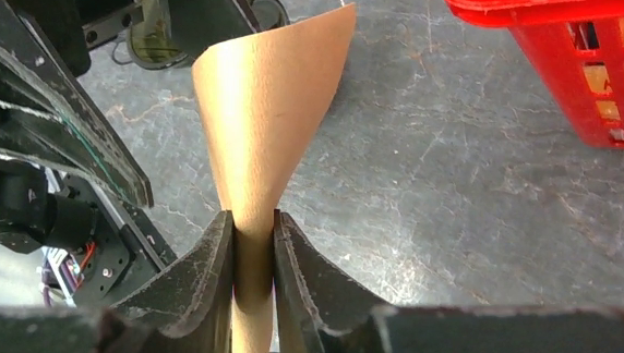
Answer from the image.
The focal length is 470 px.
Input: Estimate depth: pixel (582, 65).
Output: about 20.5 centimeters
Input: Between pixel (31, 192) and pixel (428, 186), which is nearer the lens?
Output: pixel (428, 186)
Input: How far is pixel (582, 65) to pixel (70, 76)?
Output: about 19.8 centimeters
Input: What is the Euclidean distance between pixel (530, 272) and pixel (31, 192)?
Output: about 46.8 centimeters
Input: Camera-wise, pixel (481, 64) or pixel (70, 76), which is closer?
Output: pixel (70, 76)
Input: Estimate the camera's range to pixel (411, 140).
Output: about 40.0 centimeters
